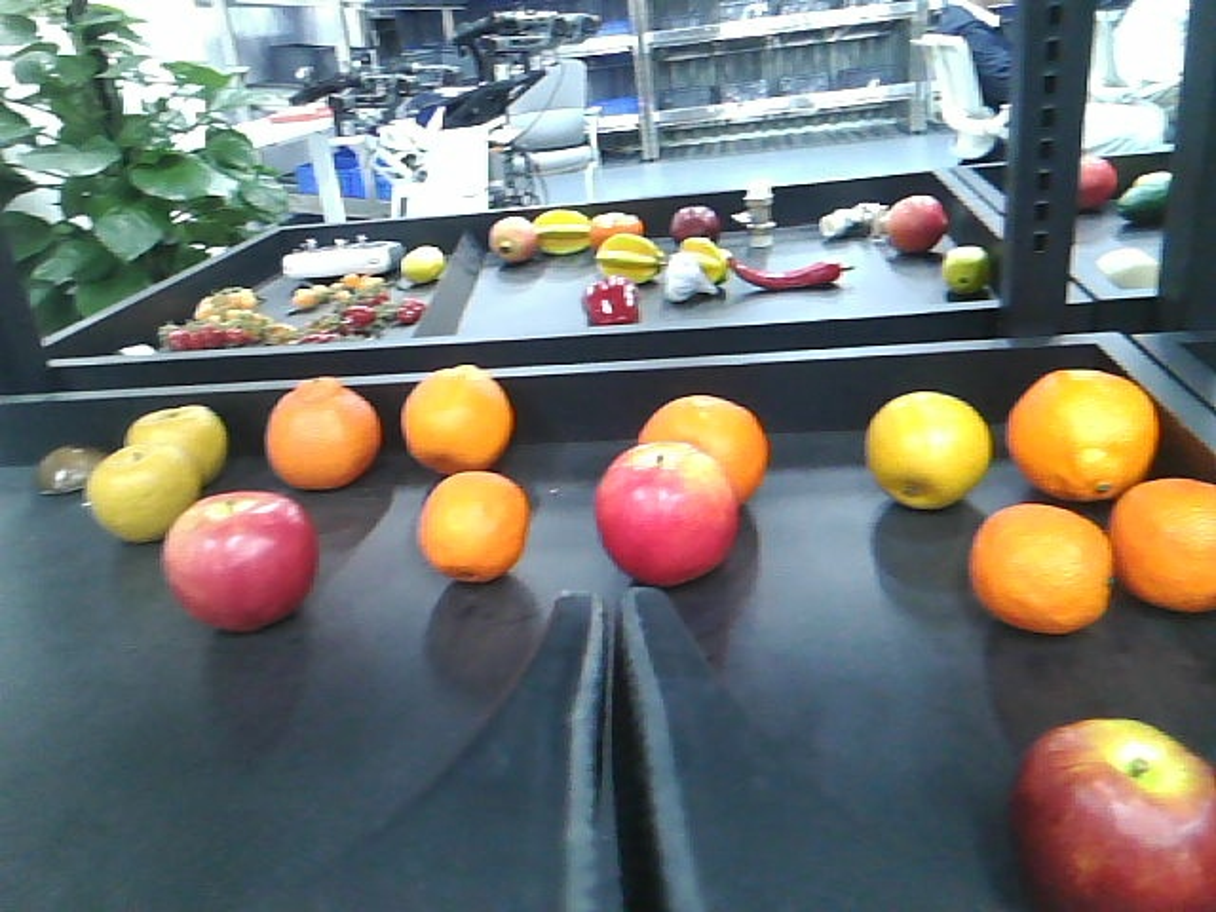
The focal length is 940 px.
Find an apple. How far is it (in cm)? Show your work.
Location: (242, 551)
Edge pixels: (240, 491), (240, 631)
Size in the image = 631 − 491 = 140 px
True size ≈ 9.4 cm
Depth = focal length × true size ÷ size in the image = 940 × 9.4 ÷ 140 = 63.1 cm
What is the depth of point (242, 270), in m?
1.545
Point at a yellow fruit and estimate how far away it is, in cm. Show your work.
Location: (926, 437)
Edge pixels: (884, 405), (969, 489)
Size in the image = √((969 − 884)² + (489 − 405)²) = 120 px
True size ≈ 8.3 cm
Depth = focal length × true size ÷ size in the image = 940 × 8.3 ÷ 120 = 65.0 cm
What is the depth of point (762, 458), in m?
0.700
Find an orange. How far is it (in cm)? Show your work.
Location: (1040, 559)
Edge pixels: (1041, 504), (1041, 631)
Size in the image = 631 − 504 = 127 px
True size ≈ 7.2 cm
Depth = focal length × true size ÷ size in the image = 940 × 7.2 ÷ 127 = 53.3 cm
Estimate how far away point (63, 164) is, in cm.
213.5
